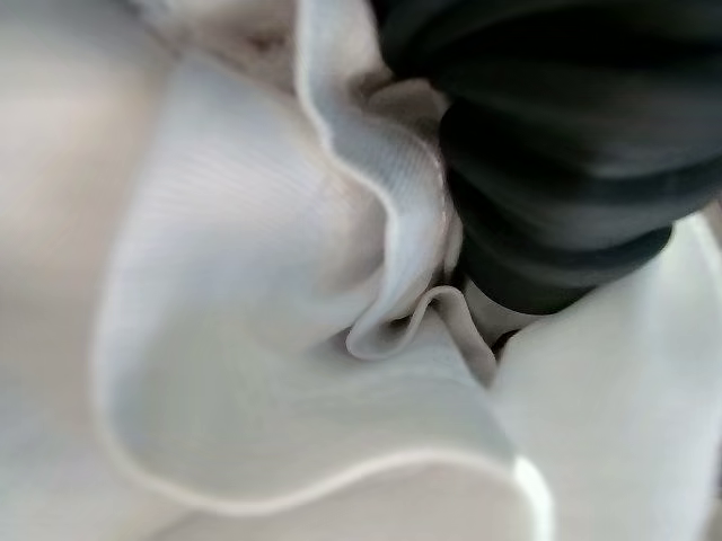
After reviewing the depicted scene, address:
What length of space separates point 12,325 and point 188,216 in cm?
4.8

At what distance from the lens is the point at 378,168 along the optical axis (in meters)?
0.07

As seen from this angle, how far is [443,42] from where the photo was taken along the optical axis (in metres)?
0.05

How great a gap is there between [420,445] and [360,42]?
0.08 m

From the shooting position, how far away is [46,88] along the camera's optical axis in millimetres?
74

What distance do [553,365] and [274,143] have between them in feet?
0.27

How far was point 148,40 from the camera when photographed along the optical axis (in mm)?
75

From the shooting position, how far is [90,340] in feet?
0.27

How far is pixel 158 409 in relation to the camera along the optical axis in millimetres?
82

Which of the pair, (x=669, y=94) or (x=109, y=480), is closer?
(x=669, y=94)

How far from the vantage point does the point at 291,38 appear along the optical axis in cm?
6.1

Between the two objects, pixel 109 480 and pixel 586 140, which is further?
pixel 109 480

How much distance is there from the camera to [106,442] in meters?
0.08

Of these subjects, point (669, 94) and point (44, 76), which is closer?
point (669, 94)

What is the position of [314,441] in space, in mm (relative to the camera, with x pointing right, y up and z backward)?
(-12, -34, -79)

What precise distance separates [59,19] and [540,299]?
11.7 cm

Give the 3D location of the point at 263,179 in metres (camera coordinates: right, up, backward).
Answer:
(-0.023, 0.024, -0.079)

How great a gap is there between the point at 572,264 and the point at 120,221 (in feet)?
0.32

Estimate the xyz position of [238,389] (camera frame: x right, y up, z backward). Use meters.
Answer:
(-0.031, -0.024, -0.084)

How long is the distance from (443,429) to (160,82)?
9.9 centimetres

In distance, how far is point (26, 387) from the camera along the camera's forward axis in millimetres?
80
